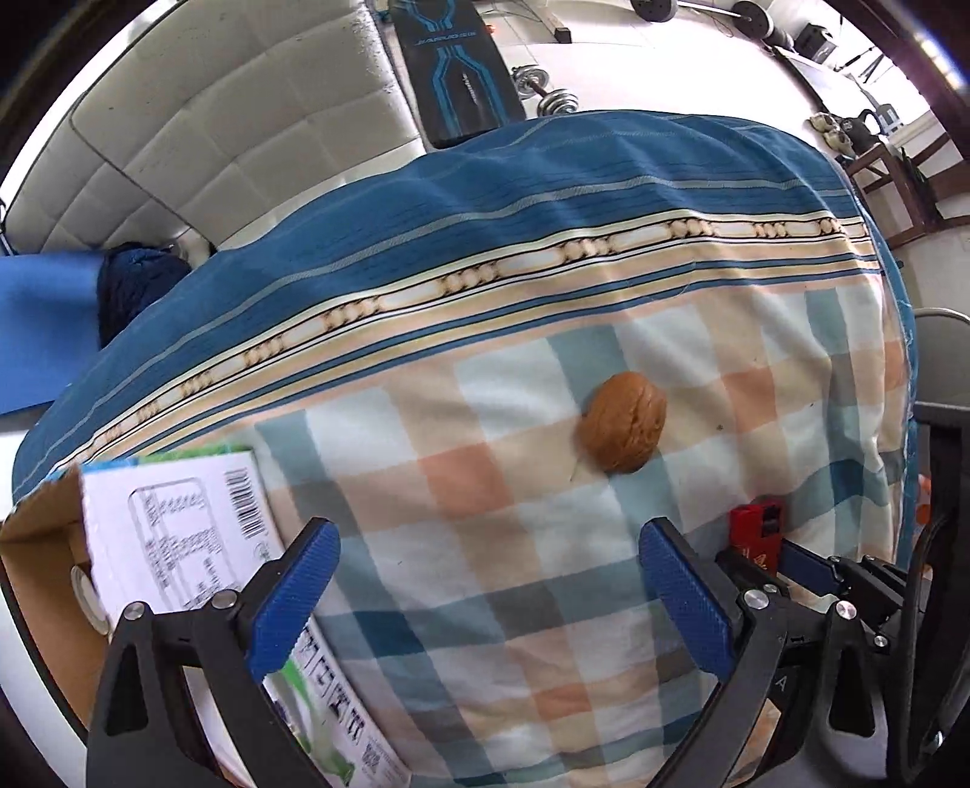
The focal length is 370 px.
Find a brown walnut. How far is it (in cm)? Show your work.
Position in the image: (622, 422)
Edges: (598, 470), (647, 378)
Size in the image = sqrt((647 - 598)^2 + (470 - 378)^2) = 104 px
Physical size ≈ 4.1 cm
Distance from the camera = focal length * physical size / size in the image = 370 * 4.1 / 104 = 14.6 cm
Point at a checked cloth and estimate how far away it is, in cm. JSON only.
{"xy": [485, 485], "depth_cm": 14.3}
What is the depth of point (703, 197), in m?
0.129
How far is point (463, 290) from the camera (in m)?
0.141
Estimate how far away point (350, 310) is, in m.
0.141
